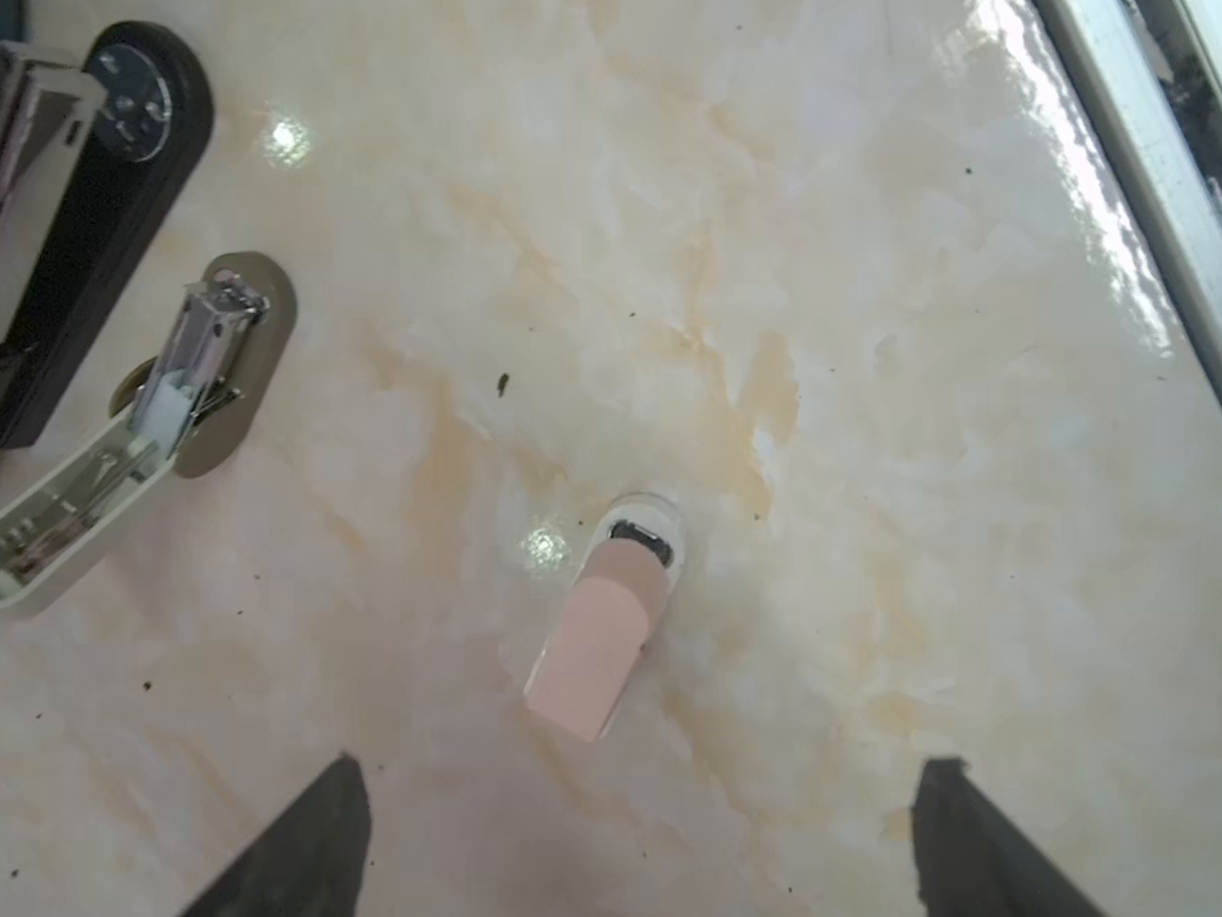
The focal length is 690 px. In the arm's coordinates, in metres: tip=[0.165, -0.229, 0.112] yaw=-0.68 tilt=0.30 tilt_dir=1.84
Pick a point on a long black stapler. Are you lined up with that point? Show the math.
Long black stapler: pixel (112, 119)
Going straight down, the gripper lands at: (721, 484)
Gap right in the image ≈ -0.173 m
Gap up in the image ≈ 0.093 m
Image right, in the arm's axes = (cos(yaw), sin(yaw)) = (cos(-0.68), sin(-0.68)) = (0.778, -0.629)
Image up, in the arm's axes = (-sin(yaw), cos(yaw)) = (0.629, 0.778)
Move = gap right * image right + gap up * image up = -0.173 * (0.778, -0.629) + 0.093 * (0.629, 0.778) = (-0.076, 0.181) m
Target = tip + move = (0.165, -0.229) + (-0.076, 0.181) = (0.089, -0.048) m
Length of the move = sqrt((-0.076)^2 + 0.181^2) = 0.196 m
Lined up (within 0.02 m)? 0.196 >= 0.02, so no
